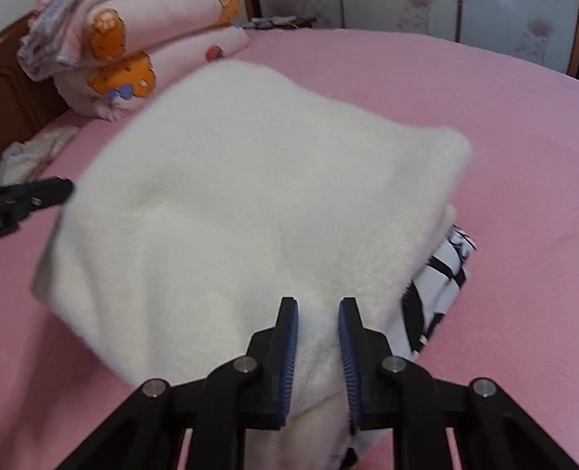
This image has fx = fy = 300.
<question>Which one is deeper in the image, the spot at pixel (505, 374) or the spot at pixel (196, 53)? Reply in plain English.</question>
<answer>The spot at pixel (196, 53).</answer>
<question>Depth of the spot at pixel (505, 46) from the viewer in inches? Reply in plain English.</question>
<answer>Around 42.1 inches.</answer>
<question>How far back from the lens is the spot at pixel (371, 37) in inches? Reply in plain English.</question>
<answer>Depth: 35.5 inches.</answer>
